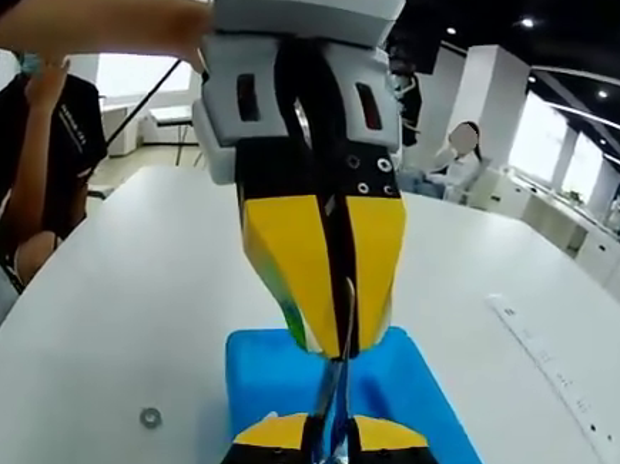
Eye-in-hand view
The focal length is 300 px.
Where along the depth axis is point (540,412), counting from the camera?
About 18.6 cm.

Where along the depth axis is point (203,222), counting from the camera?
About 40.8 cm.

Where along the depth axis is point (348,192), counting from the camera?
About 9.4 cm.

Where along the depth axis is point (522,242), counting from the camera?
About 65.9 cm.

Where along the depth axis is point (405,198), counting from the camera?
About 72.8 cm.

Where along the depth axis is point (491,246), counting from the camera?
About 55.8 cm.

